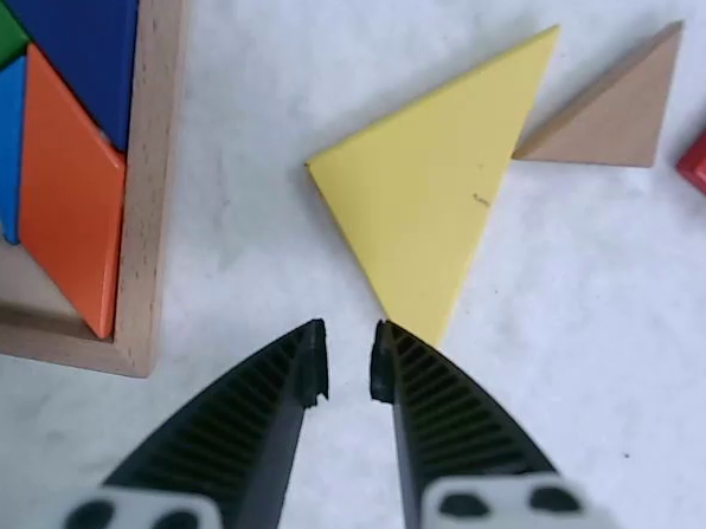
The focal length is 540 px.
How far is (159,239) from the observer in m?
0.143

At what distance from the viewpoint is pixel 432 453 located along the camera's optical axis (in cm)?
8.4

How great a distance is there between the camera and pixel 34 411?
16.0cm

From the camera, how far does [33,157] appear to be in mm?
134

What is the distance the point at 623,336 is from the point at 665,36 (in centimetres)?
7.8

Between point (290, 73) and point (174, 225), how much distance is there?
0.050m

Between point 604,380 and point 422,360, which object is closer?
point 422,360

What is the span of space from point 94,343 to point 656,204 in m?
0.156

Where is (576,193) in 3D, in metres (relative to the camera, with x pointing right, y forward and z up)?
(0.057, 0.140, 0.018)

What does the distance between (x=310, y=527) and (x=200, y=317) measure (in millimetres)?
78

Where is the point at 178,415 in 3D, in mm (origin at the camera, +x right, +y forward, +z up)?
(-30, 92, -26)

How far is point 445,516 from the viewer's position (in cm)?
6.9

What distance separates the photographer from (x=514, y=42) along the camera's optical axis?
0.423 feet

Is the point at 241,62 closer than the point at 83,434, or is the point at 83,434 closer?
the point at 241,62

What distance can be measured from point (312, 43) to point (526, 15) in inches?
2.01

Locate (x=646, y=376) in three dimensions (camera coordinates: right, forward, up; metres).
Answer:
(0.083, 0.156, -0.032)

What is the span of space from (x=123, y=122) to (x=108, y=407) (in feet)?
0.278

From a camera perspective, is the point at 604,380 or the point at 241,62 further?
the point at 604,380

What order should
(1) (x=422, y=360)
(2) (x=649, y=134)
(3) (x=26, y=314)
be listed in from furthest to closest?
(3) (x=26, y=314) → (2) (x=649, y=134) → (1) (x=422, y=360)

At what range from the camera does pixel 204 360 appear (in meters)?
0.155

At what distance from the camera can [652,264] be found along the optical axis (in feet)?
0.479

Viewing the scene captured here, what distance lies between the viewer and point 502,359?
0.506 ft

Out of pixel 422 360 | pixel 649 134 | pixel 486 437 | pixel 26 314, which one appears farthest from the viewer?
pixel 26 314
